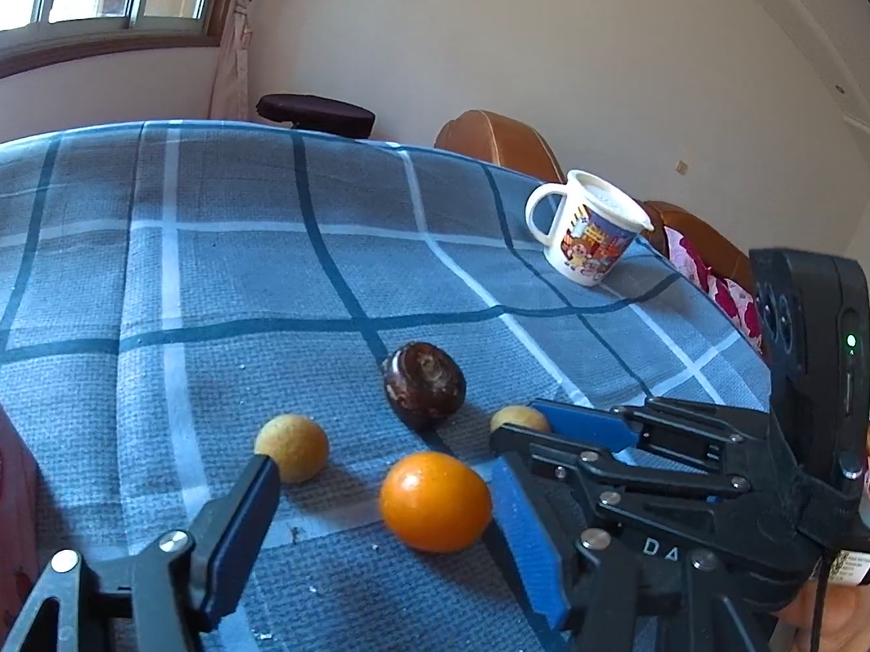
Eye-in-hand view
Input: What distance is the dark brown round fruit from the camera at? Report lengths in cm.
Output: The range from the camera to the dark brown round fruit is 17.3 cm.
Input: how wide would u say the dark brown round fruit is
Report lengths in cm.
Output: For the dark brown round fruit, the width is 3.6 cm.
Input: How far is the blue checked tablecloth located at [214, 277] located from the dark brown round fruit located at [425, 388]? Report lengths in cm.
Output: Straight-line distance, the blue checked tablecloth to the dark brown round fruit: 13.4 cm.
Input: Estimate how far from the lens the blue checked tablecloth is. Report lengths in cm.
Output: The distance from the camera to the blue checked tablecloth is 21.0 cm.
